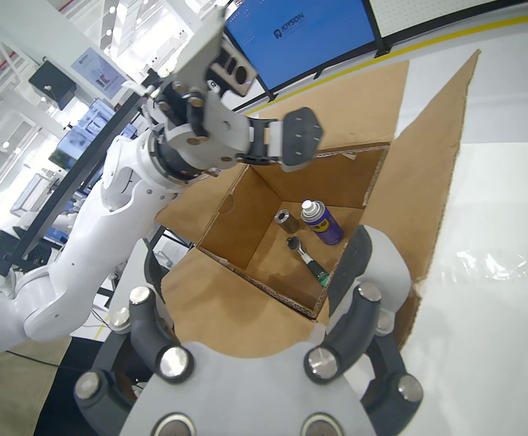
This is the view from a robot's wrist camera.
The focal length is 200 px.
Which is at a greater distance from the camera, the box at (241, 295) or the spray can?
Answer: the spray can
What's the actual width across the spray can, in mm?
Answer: approximately 41 mm
